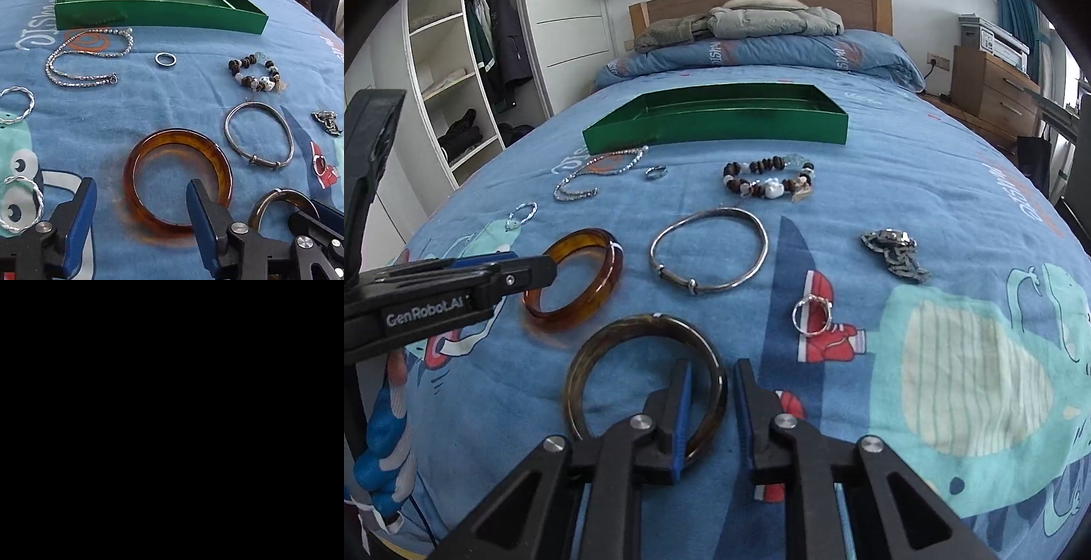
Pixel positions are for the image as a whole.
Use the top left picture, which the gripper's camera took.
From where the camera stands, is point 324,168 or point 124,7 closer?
point 324,168

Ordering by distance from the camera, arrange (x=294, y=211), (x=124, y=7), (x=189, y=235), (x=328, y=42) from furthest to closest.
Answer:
(x=328, y=42) → (x=124, y=7) → (x=294, y=211) → (x=189, y=235)

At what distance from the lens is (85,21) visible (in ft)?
0.741

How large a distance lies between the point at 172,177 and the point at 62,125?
0.093 meters

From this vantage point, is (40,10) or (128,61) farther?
(40,10)

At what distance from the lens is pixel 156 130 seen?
0.176 meters

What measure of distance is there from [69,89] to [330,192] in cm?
26.1

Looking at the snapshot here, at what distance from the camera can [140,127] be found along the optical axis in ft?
0.577

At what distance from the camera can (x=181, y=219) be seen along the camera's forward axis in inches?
5.76

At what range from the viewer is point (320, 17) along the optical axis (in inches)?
50.91

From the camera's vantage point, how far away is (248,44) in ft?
0.942

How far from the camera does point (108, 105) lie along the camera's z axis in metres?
0.181

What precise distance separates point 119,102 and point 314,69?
31.1 cm

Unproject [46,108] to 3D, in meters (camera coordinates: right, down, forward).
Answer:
(-0.102, -0.024, 0.166)

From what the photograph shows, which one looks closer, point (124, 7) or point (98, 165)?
point (98, 165)

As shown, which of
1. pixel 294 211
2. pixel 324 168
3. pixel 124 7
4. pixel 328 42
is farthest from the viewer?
pixel 328 42

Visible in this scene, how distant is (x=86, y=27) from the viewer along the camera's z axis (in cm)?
23.3

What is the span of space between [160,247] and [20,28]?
0.290m

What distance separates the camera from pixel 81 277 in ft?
0.369

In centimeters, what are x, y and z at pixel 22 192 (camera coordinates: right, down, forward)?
(-9.9, 3.8, 12.8)

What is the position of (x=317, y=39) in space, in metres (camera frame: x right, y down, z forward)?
(0.339, -0.215, 0.409)

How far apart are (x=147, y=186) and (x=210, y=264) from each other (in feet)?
0.283

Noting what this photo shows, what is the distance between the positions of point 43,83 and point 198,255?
188 mm
